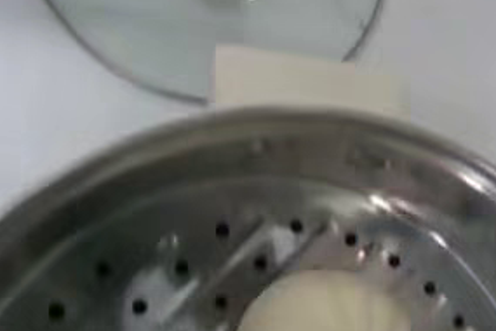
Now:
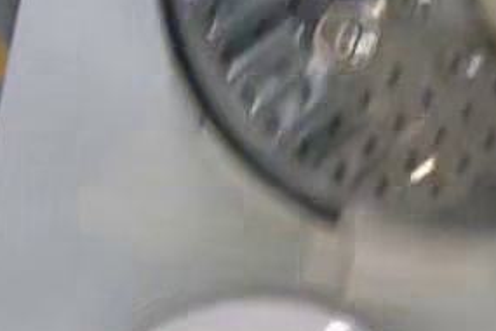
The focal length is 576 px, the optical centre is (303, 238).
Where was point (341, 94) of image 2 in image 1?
out of view
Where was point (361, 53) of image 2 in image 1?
out of view
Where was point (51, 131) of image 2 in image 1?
out of view
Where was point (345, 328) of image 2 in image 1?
out of view
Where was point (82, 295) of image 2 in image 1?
out of view
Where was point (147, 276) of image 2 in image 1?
out of view
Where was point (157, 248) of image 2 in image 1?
out of view
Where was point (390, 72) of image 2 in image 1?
out of view
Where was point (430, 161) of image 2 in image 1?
out of view
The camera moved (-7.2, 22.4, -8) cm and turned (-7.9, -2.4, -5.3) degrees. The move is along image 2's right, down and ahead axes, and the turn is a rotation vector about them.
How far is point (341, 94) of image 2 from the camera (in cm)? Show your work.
In image 1: out of view, so can't triangulate
Depth ≈ 33.2 cm
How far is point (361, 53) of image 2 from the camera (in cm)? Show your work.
In image 1: out of view, so can't triangulate
Depth ≈ 33.4 cm
